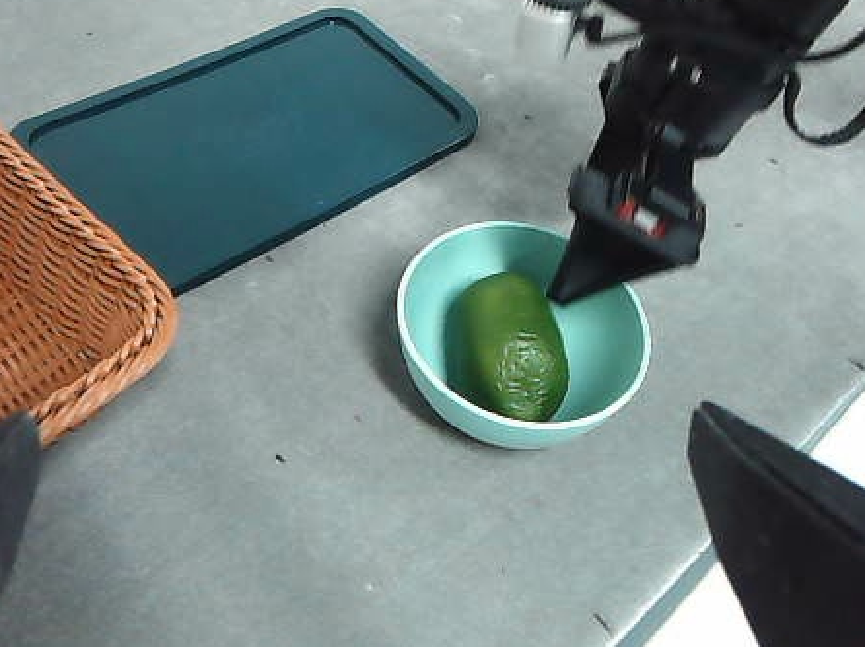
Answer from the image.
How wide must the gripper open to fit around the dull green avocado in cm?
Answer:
5.6 cm
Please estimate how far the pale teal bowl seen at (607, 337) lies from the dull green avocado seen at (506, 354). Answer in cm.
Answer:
5.9 cm
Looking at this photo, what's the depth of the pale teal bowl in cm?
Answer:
44.5 cm
